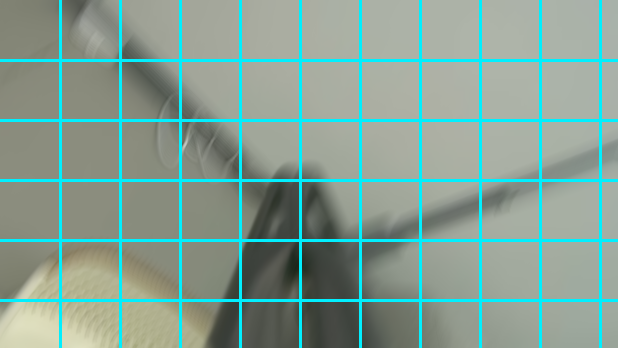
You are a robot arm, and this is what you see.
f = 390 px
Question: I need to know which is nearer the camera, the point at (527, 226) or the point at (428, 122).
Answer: The point at (428, 122).

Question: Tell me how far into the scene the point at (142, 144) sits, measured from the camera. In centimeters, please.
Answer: 70.0 centimeters.

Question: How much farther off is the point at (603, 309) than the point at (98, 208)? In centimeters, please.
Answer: 47.5 centimeters.

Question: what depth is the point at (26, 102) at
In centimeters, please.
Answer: 54.6 centimeters.

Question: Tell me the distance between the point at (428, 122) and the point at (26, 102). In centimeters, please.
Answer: 67.9 centimeters.

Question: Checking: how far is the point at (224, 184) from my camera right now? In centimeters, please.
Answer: 84.4 centimeters.

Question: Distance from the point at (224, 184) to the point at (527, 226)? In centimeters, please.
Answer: 70.3 centimeters.

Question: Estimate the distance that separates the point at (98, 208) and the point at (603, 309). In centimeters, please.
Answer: 127.4 centimeters.

